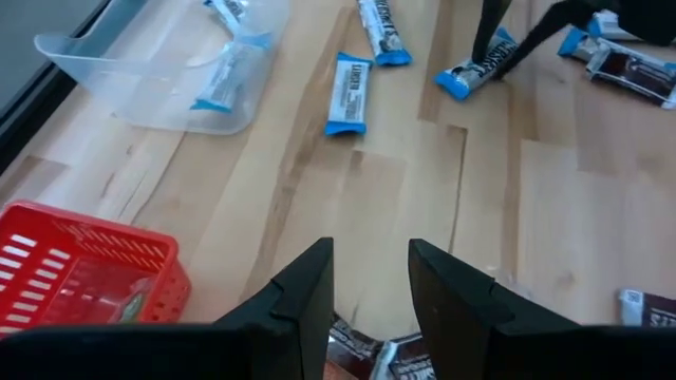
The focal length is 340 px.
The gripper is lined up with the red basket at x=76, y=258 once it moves 19.3 centimetres to the left and 6.6 centimetres down.
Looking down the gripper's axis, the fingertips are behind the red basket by 10.7 centimetres.
